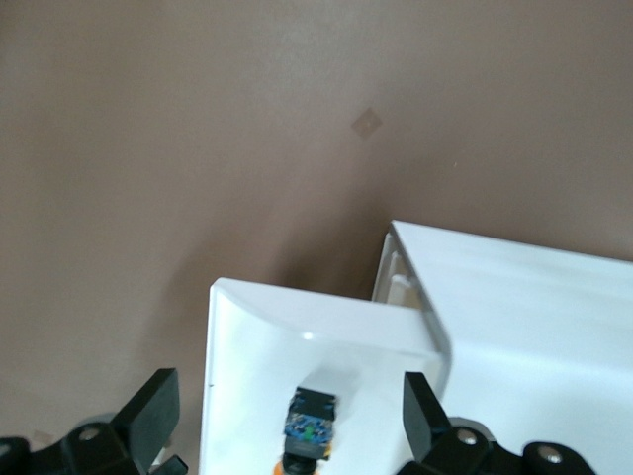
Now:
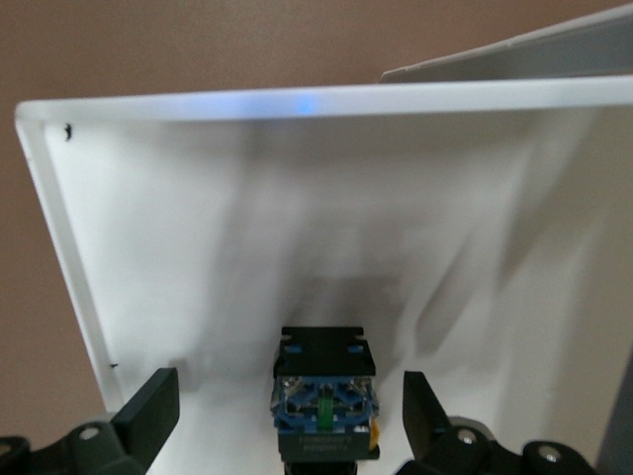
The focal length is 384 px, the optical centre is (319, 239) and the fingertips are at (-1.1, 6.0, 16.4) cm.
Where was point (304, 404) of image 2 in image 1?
[300, 426]
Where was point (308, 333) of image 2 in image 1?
[308, 393]
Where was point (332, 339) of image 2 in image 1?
[319, 399]
